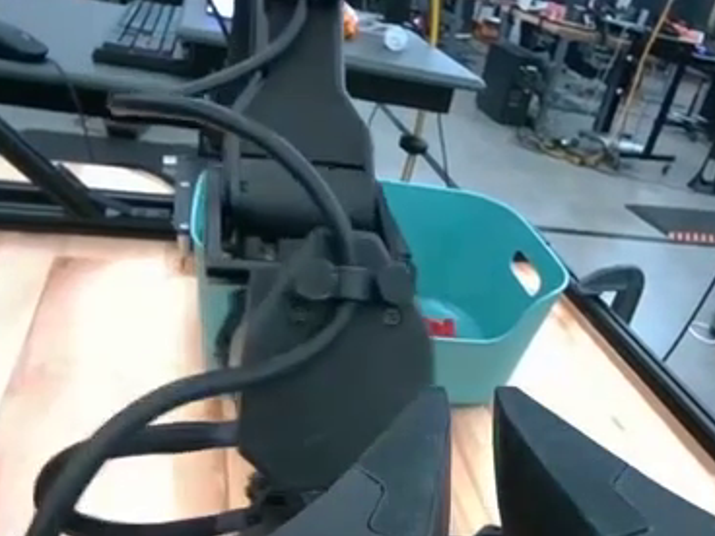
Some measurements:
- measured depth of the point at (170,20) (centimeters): 112.1
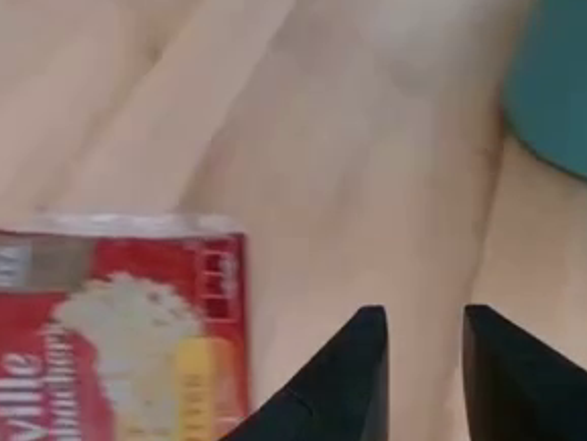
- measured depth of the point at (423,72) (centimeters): 36.1
